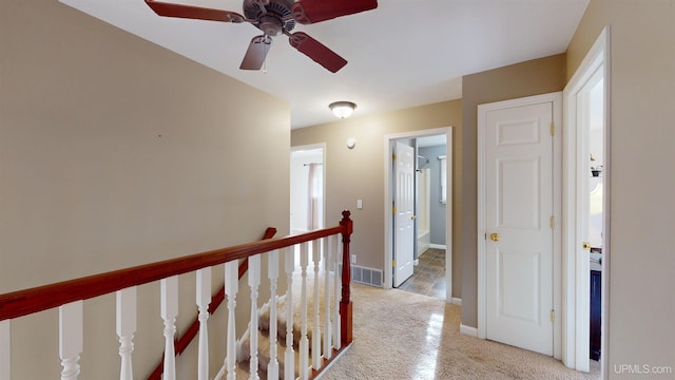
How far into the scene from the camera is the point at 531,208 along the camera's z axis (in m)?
2.09

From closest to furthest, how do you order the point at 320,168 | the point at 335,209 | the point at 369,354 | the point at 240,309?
1. the point at 369,354
2. the point at 240,309
3. the point at 335,209
4. the point at 320,168

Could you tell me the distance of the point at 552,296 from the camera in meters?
2.03

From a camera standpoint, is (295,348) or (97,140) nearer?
(97,140)

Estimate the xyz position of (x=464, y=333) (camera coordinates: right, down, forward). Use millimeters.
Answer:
(1100, 1237, 2340)

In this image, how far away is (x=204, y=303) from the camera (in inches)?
43.7

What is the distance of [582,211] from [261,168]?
2.66 meters

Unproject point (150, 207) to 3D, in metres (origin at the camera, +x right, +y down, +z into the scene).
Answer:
(-1.32, 0.12, 1.91)

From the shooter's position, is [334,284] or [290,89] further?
[290,89]

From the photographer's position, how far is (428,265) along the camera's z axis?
4.56m

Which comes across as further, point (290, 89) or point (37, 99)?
point (290, 89)

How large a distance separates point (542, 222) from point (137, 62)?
123 inches

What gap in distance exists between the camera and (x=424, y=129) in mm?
3184

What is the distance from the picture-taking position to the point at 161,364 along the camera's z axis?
1950 mm

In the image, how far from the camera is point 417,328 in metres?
2.44

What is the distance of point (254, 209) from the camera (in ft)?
8.89

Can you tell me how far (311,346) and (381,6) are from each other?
7.55 ft

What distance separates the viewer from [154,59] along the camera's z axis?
1940mm

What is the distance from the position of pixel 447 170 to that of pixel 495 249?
1.09 meters

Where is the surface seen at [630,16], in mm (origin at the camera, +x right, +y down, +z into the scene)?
(1138, -675, 1052)

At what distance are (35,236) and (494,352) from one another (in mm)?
3045

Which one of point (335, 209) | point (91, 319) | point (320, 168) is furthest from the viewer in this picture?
point (320, 168)

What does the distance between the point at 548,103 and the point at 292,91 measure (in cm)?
222
